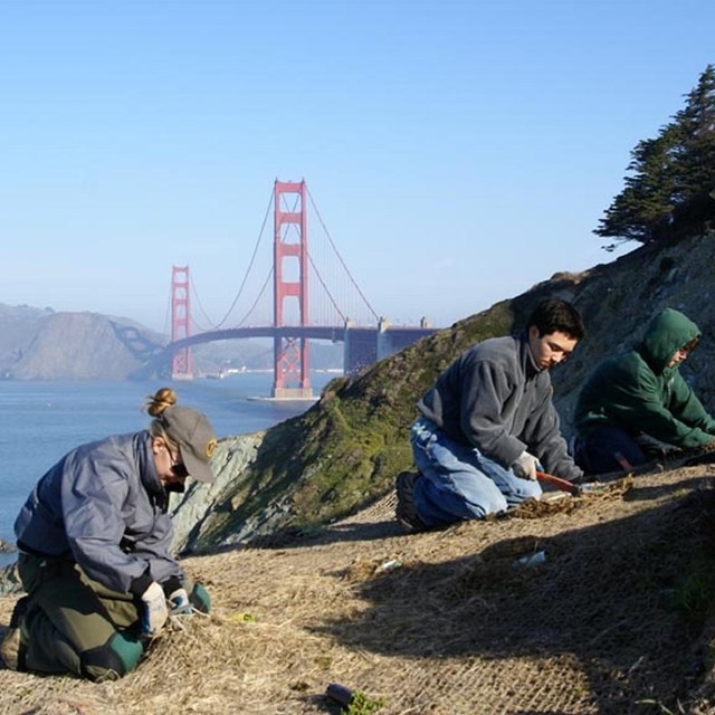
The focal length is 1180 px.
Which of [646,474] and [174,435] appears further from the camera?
[646,474]

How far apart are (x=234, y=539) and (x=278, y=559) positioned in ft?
39.5

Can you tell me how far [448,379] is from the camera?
7.36 m

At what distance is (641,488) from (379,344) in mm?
44286

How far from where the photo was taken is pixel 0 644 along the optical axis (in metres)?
5.49

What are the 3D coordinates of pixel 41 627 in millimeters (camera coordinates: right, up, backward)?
(-1402, -1198, -5250)

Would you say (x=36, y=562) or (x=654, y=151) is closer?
(x=36, y=562)

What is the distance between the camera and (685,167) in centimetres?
2478

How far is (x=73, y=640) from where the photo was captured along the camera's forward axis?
5117 mm

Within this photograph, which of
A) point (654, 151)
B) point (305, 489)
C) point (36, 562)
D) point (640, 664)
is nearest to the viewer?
point (640, 664)

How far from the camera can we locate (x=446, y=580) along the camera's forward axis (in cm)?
609

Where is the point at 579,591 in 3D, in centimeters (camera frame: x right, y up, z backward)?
(102, -107, -541)

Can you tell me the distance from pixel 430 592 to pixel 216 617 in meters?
1.20

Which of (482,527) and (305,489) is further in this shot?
(305,489)

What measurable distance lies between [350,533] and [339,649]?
132 inches

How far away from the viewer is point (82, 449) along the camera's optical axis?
5059mm

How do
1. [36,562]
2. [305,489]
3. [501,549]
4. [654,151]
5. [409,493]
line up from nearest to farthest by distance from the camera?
[36,562], [501,549], [409,493], [305,489], [654,151]

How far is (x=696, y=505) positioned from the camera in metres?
5.67

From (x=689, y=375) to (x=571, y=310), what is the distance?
10.2 m

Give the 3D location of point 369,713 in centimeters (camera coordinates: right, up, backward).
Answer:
(4, -132, -439)

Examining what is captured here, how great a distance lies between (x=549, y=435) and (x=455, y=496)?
743 millimetres

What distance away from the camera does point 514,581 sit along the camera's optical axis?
227 inches

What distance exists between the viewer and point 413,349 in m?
25.3
